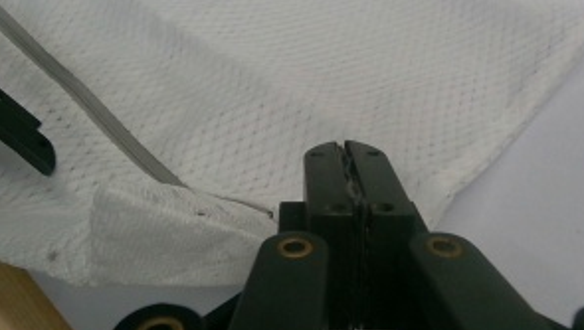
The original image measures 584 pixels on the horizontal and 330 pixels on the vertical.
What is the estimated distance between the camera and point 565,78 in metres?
0.236

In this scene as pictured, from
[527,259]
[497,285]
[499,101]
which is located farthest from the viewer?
[499,101]

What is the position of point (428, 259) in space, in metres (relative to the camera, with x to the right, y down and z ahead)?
(0.022, 0.015, 0.068)

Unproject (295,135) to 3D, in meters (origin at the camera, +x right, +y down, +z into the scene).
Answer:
(0.002, -0.015, 0.220)

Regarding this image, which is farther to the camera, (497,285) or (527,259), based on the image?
(527,259)

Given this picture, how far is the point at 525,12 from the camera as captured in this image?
0.261 metres

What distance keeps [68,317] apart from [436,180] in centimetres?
18.1

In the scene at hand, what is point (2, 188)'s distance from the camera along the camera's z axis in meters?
0.219

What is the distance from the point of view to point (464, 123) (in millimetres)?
223

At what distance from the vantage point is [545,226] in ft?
0.640

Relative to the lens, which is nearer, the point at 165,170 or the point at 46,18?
the point at 165,170

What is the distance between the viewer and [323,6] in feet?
0.884

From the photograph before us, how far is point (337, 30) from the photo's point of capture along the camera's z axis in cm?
25.9

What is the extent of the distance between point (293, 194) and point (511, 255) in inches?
4.00

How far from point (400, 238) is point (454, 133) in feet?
0.522

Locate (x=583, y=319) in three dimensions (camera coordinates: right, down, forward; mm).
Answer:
(38, 20, 55)

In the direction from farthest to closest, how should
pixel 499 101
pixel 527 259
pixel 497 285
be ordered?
pixel 499 101
pixel 527 259
pixel 497 285

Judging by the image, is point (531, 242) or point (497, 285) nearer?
point (497, 285)

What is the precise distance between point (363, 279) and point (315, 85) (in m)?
0.170

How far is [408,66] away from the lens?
242 millimetres

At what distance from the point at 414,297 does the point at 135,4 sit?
273 millimetres

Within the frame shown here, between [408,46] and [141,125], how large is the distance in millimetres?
158

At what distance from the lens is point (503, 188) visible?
20.5cm
